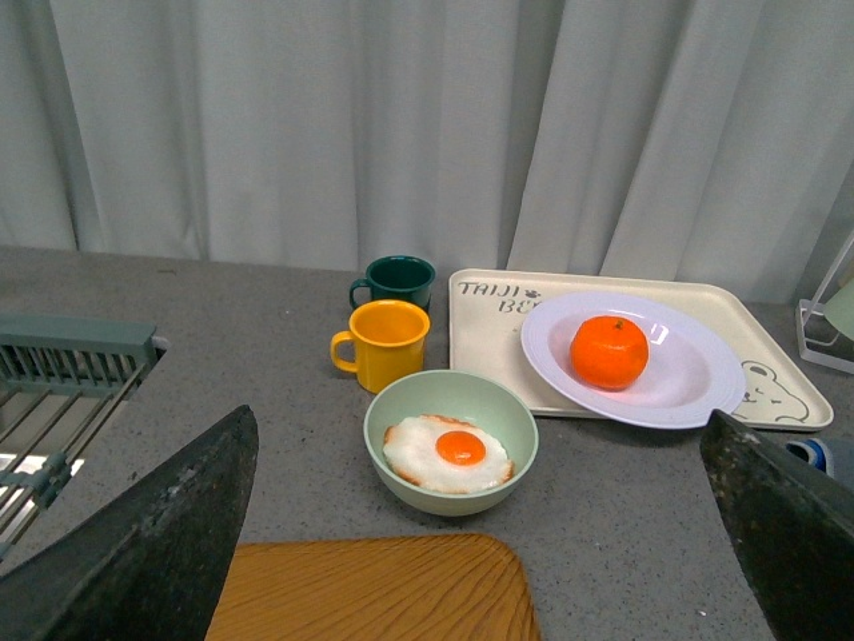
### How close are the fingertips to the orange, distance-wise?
roughly 0.44 m

